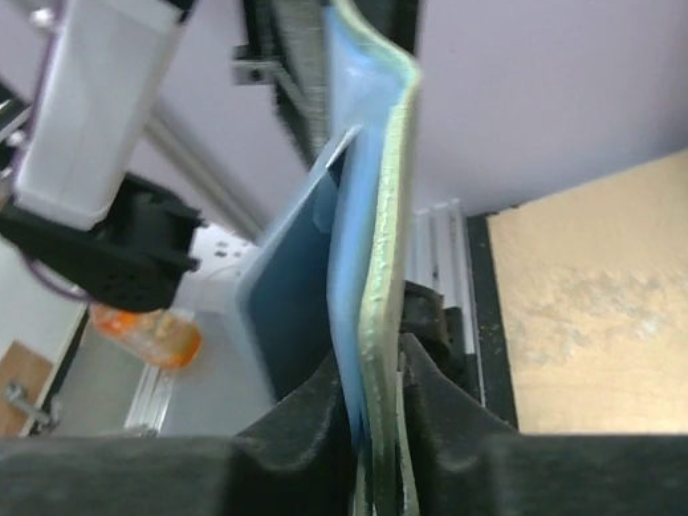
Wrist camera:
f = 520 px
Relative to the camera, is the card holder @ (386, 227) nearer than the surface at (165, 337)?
Yes
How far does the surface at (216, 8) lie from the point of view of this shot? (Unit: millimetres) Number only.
594
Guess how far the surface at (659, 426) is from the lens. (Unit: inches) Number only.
18
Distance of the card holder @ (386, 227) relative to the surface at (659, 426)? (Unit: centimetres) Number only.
48
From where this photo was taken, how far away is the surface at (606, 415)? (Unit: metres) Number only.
0.48
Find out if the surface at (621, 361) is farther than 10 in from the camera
Yes
